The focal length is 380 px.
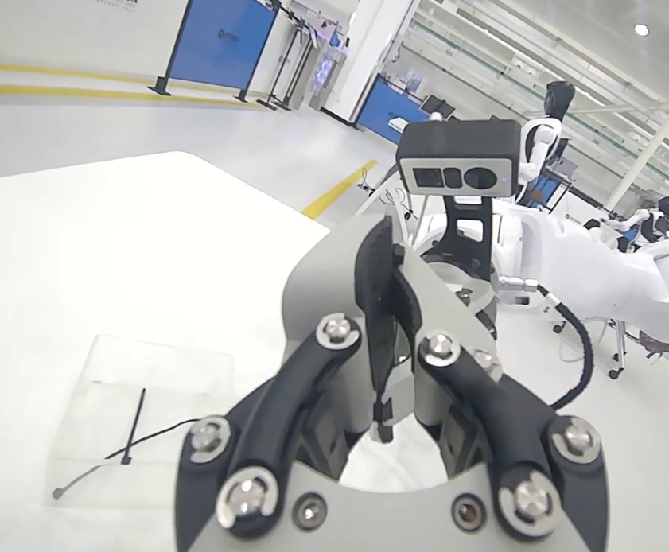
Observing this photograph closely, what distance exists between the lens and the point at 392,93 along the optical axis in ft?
18.063

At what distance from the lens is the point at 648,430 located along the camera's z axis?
2029 millimetres

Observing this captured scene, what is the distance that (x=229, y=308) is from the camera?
426 mm

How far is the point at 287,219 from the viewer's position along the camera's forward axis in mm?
687

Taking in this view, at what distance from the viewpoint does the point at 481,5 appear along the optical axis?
4.759 metres

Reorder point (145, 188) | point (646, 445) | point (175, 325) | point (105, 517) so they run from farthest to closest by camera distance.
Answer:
1. point (646, 445)
2. point (145, 188)
3. point (175, 325)
4. point (105, 517)

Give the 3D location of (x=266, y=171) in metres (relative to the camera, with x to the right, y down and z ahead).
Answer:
(-0.486, -0.748, 2.750)

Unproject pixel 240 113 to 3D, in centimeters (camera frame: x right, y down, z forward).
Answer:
(-93.8, -161.9, 380.0)

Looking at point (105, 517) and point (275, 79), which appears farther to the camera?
point (275, 79)

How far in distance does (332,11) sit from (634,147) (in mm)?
4687

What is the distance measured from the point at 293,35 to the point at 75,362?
4878 millimetres

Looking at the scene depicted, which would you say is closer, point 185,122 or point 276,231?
point 276,231

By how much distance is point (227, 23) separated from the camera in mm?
3255

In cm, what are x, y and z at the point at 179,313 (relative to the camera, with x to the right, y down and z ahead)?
(-14.8, 3.6, 38.8)

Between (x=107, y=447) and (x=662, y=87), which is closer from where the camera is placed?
(x=107, y=447)

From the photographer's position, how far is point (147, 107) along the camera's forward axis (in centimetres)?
278.1

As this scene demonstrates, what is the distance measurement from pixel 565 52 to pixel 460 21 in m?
1.563

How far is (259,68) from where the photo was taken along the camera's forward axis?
13.430 ft

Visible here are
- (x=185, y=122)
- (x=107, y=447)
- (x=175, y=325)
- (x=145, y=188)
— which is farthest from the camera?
(x=185, y=122)

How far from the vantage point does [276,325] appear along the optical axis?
0.435 metres

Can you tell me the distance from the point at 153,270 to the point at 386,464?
30.2 cm

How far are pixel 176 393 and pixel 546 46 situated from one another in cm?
629.2

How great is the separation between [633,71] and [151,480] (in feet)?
21.672
